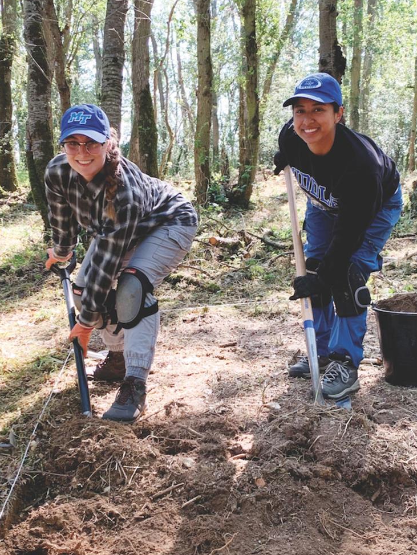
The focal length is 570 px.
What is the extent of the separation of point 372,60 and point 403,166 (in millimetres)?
6887

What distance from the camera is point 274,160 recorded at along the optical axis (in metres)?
3.71

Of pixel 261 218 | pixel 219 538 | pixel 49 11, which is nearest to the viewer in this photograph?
pixel 219 538

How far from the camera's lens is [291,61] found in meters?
26.3

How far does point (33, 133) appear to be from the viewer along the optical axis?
7897 millimetres

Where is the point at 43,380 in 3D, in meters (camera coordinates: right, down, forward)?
(-1.18, 0.74, 4.03)

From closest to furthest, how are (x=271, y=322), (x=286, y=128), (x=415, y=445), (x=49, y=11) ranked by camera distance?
(x=415, y=445), (x=286, y=128), (x=271, y=322), (x=49, y=11)

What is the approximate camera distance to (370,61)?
25.3 metres

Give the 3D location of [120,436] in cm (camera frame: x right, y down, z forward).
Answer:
(-47, 85, 301)

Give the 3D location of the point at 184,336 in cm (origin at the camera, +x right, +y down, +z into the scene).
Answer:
(-21, 52, 501)

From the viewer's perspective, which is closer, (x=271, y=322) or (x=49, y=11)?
(x=271, y=322)

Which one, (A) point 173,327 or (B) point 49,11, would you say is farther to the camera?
(B) point 49,11

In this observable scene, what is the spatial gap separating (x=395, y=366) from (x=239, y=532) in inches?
64.5

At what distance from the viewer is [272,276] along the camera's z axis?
23.0 feet

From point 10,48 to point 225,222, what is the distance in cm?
718

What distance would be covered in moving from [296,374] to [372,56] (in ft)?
84.0

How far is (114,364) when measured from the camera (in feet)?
12.6

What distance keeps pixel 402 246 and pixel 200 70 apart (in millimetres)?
5564

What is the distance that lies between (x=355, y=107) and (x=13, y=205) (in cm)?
1100

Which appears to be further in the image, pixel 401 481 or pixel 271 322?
pixel 271 322

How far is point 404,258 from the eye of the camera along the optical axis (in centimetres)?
726

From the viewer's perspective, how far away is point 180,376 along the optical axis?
13.2ft

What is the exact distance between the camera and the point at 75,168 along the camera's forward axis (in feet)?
10.1
